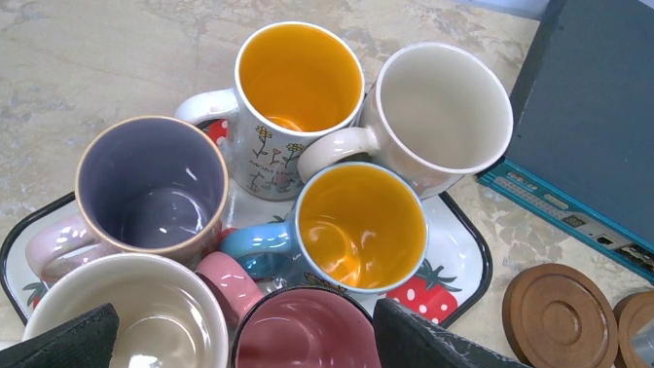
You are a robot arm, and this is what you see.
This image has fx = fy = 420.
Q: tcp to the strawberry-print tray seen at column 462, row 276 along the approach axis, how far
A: 5.8 in forward.
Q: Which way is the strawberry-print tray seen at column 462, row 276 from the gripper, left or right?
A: Right, that's it.
